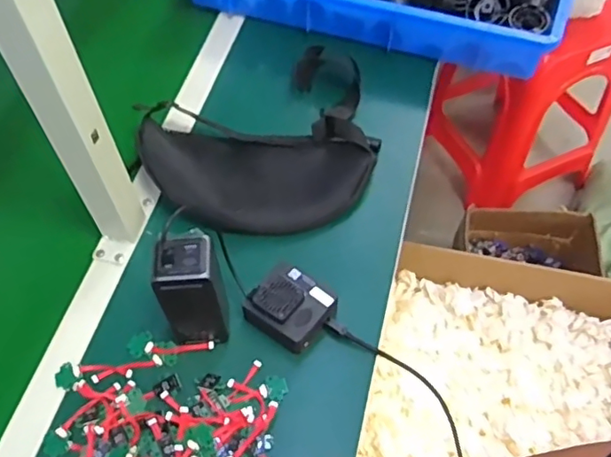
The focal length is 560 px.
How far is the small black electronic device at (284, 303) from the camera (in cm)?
58.9
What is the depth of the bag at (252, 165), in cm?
69.4
